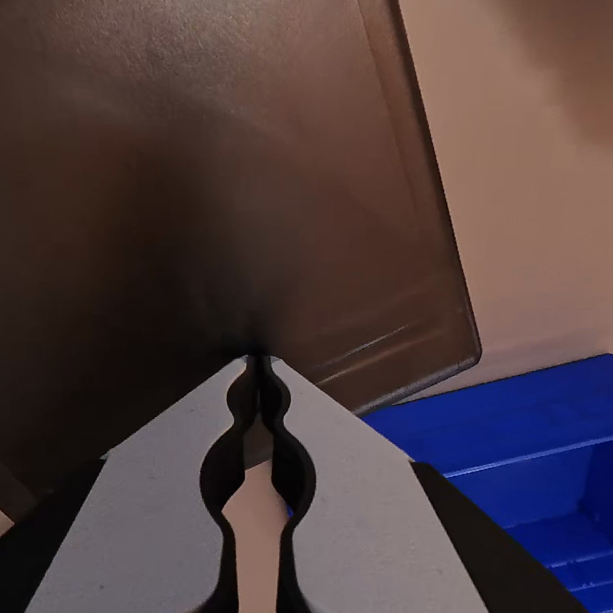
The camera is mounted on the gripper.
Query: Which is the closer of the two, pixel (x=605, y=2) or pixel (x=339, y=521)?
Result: pixel (x=339, y=521)
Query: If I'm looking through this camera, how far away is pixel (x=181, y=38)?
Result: 4.8 inches
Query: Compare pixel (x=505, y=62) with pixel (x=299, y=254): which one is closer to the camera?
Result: pixel (x=299, y=254)
